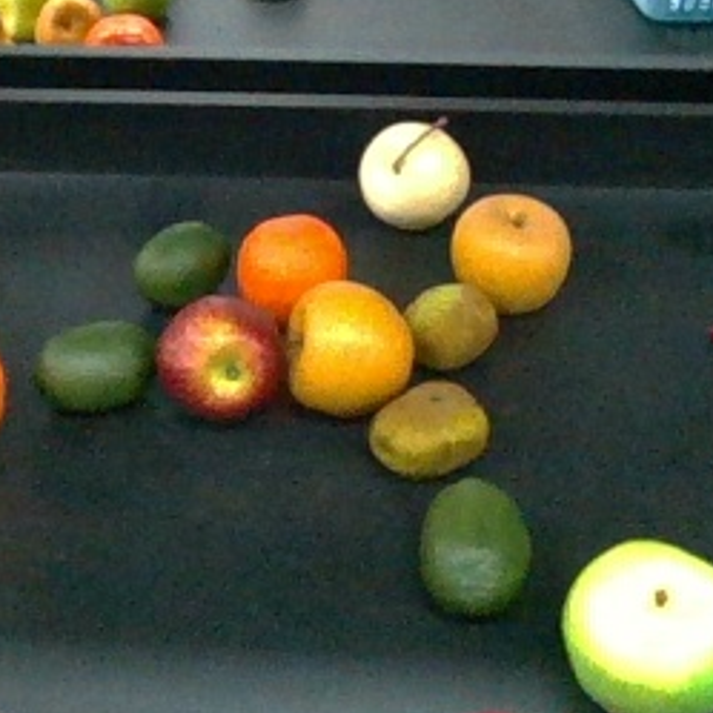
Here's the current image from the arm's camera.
Q1. To slide the green apple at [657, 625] toward the dark green lime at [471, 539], which way should I push it, right or left, from the camera's view?
a. right
b. left
A1. b

Q2. To turn away from the green apple, should the wrist camera pan left or right?
a. right
b. left
A2. b

Q3. If the dark green lime were knocked straight sideways toward the closer of the photo's left and right edges, which edge would it head for, left or right?
a. left
b. right
A3. b

